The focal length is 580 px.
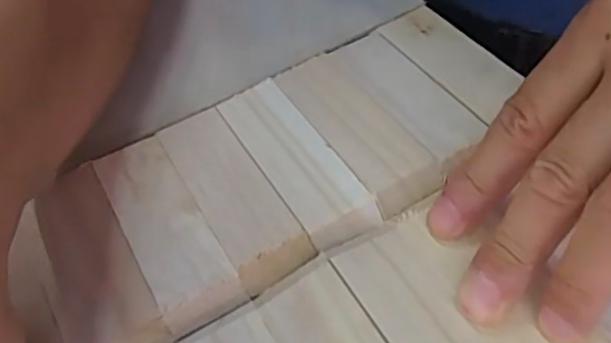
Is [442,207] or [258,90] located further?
[258,90]

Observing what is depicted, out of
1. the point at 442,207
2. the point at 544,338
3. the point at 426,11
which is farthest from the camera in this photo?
the point at 426,11

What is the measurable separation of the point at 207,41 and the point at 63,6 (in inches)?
3.96

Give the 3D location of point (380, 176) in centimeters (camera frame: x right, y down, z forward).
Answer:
(3.0, 0.2, 23.1)

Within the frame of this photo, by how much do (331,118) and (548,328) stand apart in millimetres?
122

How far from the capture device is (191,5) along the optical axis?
32.8 cm

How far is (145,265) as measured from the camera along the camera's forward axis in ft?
0.71

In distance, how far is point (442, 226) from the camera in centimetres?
20.9

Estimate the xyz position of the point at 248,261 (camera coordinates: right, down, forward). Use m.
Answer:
(-0.021, 0.033, 0.212)

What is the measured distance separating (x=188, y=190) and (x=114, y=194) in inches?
1.22

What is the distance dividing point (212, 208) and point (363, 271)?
0.07 metres

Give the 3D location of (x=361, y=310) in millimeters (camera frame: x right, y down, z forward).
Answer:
(19, 46, 194)

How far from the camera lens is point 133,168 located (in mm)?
247

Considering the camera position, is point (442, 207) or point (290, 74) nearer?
point (442, 207)

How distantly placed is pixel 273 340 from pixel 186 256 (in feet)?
0.16

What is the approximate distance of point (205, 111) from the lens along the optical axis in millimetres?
267

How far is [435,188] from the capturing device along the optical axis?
23.2 centimetres

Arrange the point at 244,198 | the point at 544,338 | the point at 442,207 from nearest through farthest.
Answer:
the point at 544,338, the point at 442,207, the point at 244,198

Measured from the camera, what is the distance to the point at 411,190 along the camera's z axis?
23.0cm

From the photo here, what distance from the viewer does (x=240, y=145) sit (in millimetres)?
251

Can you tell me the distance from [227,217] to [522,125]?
113 millimetres

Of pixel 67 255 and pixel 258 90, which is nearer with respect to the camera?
pixel 67 255

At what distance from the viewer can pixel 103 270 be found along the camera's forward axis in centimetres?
21.8
